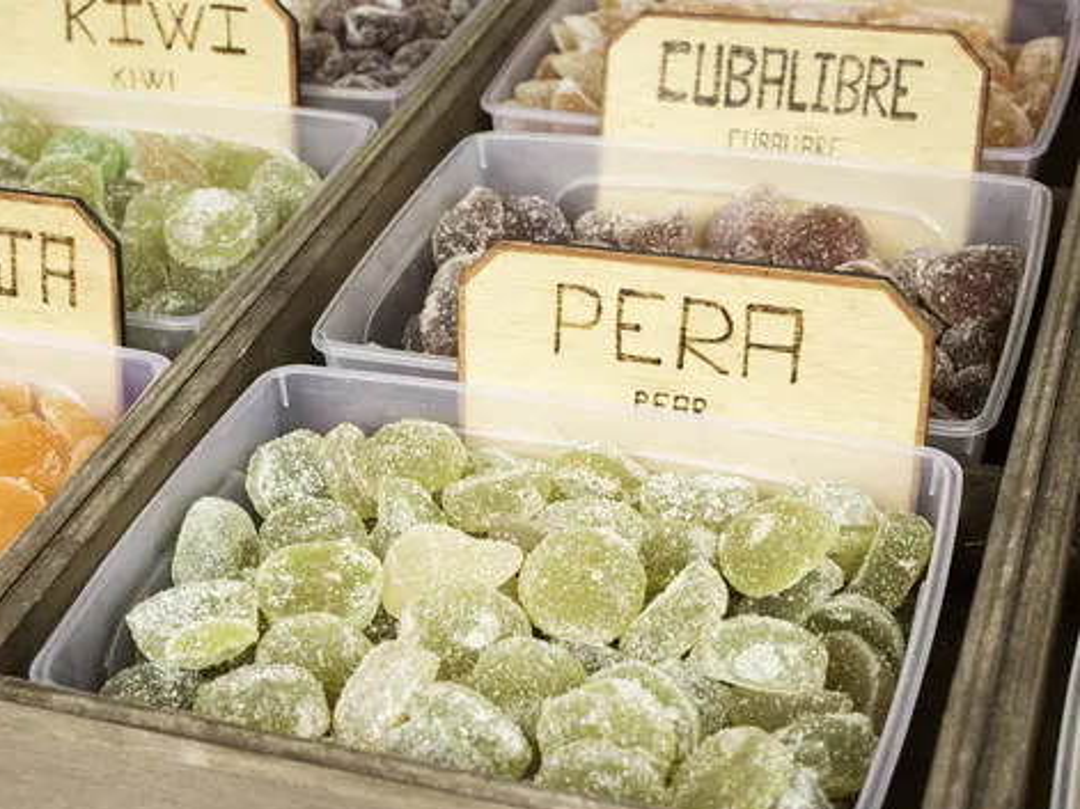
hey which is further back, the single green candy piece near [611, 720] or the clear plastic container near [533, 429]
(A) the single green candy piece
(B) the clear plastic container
(B)
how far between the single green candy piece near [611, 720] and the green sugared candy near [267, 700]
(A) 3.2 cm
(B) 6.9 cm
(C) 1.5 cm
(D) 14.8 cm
(B)
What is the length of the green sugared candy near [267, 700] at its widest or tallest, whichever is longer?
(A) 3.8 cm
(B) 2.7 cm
(B)
